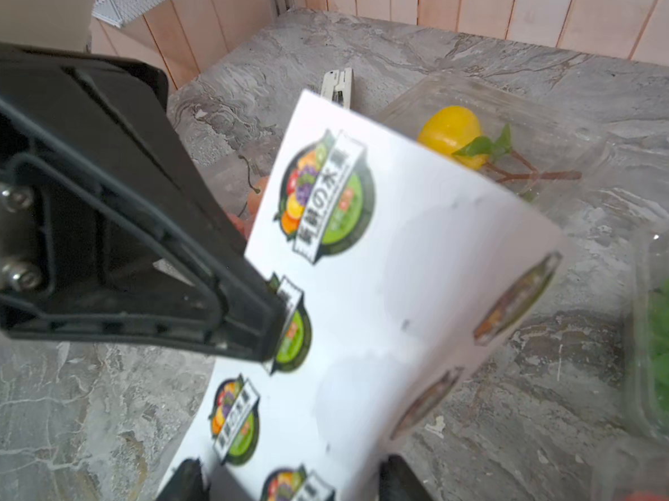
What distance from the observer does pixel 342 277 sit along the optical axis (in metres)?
0.073

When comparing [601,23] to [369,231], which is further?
[601,23]

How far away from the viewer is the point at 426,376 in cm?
7.4

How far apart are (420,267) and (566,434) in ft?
0.803

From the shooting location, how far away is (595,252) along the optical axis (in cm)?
32.3

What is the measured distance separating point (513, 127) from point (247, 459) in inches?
17.03

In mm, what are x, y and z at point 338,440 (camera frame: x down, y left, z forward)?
(37, 0, 77)

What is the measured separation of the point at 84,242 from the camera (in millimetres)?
93

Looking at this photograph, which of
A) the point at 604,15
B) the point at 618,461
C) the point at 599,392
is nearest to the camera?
the point at 618,461

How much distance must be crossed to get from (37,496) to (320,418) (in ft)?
1.072

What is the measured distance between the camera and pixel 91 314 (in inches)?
3.46

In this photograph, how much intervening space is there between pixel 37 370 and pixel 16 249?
1.111ft

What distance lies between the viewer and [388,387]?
7.2 cm

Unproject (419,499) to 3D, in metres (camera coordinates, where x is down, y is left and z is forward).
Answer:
(0.046, -0.016, 0.075)

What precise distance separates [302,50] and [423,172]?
2.077ft

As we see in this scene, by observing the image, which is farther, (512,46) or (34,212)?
(512,46)

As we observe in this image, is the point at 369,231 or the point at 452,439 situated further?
the point at 452,439

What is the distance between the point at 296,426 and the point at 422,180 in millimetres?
55

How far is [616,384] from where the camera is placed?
10.32 inches

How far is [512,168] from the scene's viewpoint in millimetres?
391

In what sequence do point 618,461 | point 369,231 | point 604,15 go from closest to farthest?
point 369,231 → point 618,461 → point 604,15

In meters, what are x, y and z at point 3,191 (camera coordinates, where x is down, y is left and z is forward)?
(-0.012, 0.075, 0.078)

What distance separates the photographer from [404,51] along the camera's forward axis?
22.17 inches
